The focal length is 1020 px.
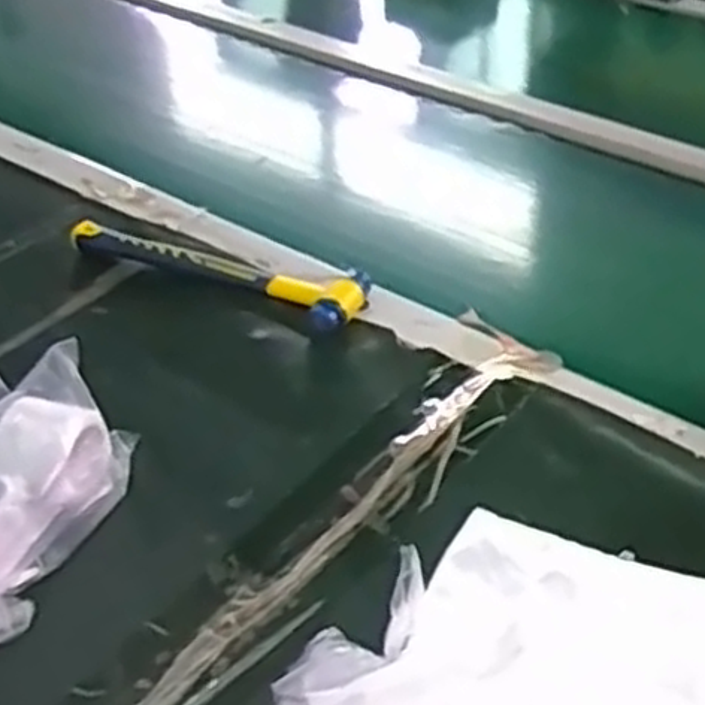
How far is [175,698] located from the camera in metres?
0.507

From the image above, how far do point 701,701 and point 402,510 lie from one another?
20.5 cm

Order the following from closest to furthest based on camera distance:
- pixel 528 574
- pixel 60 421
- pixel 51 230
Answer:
pixel 528 574 → pixel 60 421 → pixel 51 230

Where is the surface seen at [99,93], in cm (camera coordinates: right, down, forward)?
(-38.9, -40.0, 162.9)

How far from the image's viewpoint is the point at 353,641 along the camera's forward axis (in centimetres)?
51.8

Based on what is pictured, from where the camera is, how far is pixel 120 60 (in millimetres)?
1567

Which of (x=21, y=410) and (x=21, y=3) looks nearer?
(x=21, y=410)

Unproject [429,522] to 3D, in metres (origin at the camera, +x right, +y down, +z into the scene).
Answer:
(0.044, 0.097, 0.583)

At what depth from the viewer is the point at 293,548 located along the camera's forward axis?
0.580 meters

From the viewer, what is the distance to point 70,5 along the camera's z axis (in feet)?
4.836

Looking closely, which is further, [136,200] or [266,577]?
[136,200]

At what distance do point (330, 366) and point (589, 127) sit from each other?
43.9 centimetres

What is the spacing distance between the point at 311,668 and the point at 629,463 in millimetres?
220

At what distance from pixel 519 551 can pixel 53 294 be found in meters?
0.442

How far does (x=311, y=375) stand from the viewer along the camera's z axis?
2.286 feet

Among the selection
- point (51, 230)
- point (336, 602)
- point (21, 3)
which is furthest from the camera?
point (21, 3)

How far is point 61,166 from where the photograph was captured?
935mm

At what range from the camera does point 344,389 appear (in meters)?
0.683

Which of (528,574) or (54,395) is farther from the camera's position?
(54,395)

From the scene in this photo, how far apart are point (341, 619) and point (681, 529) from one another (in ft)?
0.652

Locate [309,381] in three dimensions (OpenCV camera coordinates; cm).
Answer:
(-2.8, 2.0, 69.1)

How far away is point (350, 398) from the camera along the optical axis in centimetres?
67.5

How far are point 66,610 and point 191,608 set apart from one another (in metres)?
0.067
